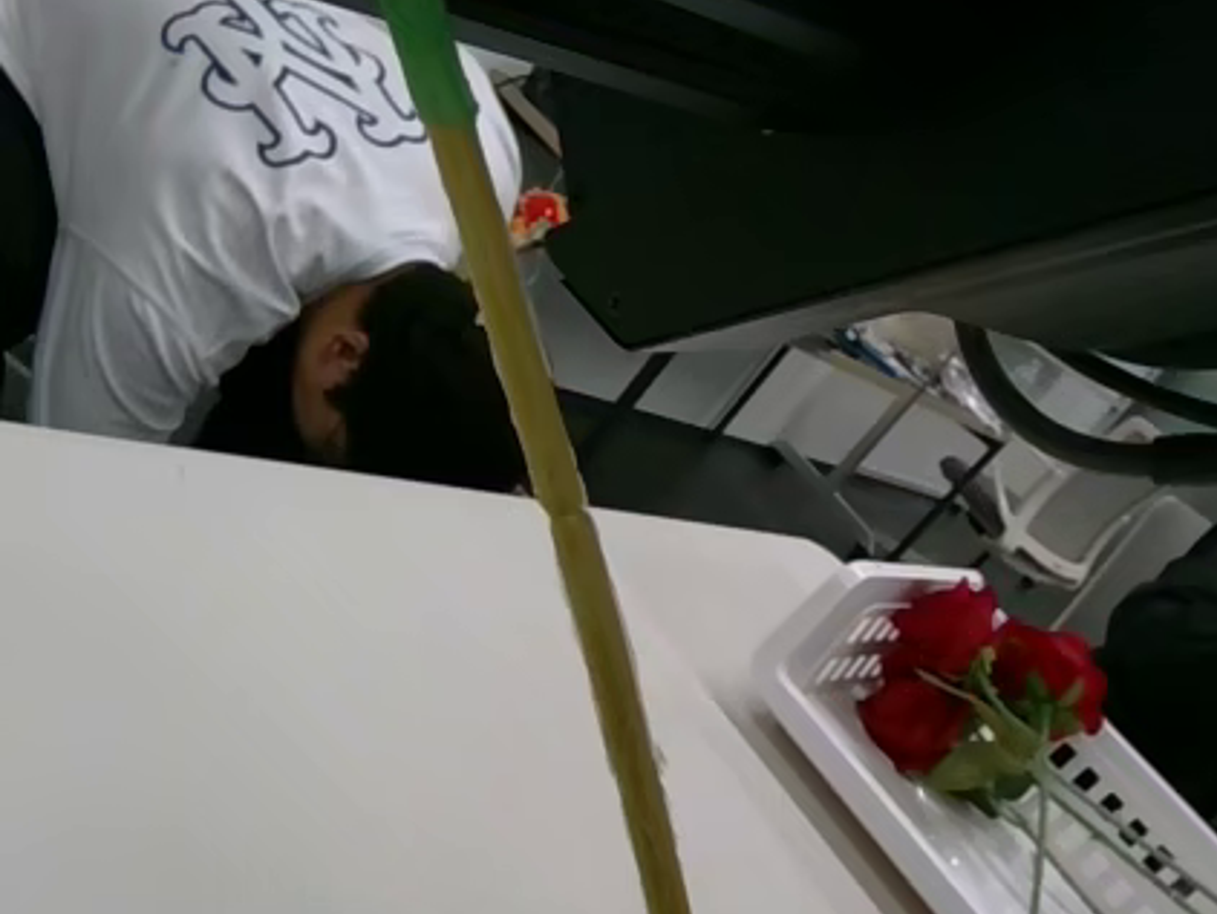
Question: Is the width of the red flower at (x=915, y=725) shorter than 2.6 cm? (Y/N)
Answer: N

Question: Is the rose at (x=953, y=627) narrow enough for a 10 cm grip? (Y/N)
Answer: Y

Question: Without touching the camera, which way should the red flower be moved sideways so that it's centred horizontally in the frame?
Answer: left

